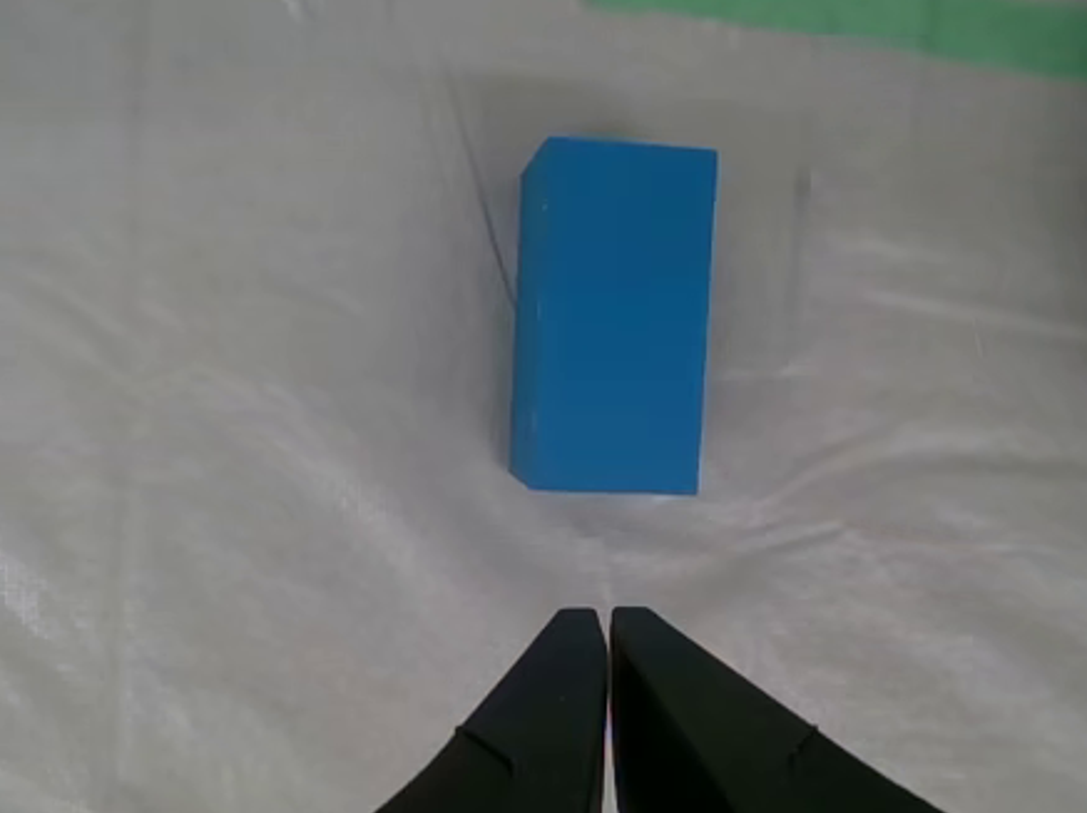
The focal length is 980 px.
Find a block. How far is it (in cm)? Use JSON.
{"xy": [618, 217], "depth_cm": 21.9}
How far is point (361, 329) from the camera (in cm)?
25.1
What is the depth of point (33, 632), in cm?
24.9
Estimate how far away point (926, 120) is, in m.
0.26
